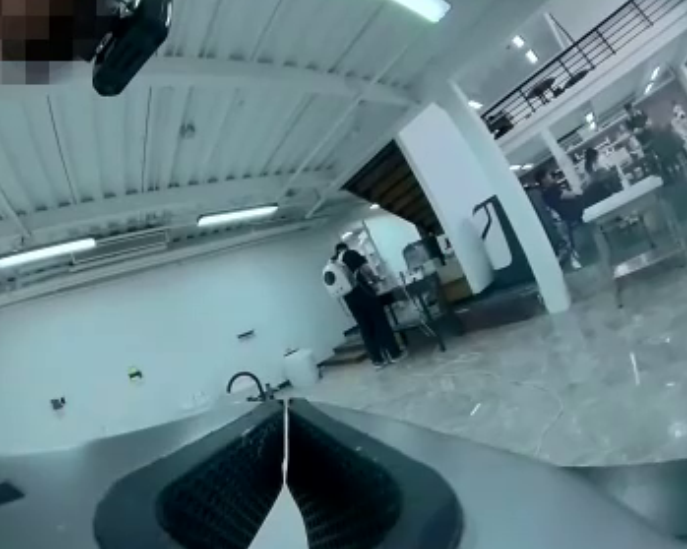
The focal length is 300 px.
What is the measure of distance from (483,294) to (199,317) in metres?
3.83

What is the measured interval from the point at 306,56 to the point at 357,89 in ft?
2.22

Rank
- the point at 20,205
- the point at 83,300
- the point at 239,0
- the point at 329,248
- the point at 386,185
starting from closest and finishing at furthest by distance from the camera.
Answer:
1. the point at 239,0
2. the point at 20,205
3. the point at 83,300
4. the point at 386,185
5. the point at 329,248

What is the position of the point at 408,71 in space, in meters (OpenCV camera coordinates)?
(0.779, -2.157, 2.846)

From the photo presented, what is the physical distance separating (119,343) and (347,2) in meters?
4.52

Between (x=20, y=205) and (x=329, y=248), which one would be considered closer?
(x=20, y=205)

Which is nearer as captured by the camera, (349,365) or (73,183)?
(73,183)

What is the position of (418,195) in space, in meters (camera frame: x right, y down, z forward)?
(1.268, -1.293, 4.899)

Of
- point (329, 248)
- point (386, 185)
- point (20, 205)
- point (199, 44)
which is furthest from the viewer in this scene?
point (329, 248)

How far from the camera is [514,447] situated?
53.45 inches

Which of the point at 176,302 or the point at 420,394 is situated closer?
the point at 420,394

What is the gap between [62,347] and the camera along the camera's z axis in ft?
9.07

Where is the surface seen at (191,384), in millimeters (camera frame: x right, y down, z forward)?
(-2068, 1594, 3699)

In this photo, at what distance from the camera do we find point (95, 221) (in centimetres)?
235.5

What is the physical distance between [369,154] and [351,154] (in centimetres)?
26.2

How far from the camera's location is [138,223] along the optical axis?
10.311ft

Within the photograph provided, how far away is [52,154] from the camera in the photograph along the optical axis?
4.963 feet

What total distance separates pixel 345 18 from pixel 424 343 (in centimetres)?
361.2

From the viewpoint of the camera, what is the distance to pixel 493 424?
5.411ft

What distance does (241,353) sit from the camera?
4.22m

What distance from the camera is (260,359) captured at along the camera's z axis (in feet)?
14.37

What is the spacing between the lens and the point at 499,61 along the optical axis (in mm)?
5068

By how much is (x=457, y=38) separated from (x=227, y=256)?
421.8cm
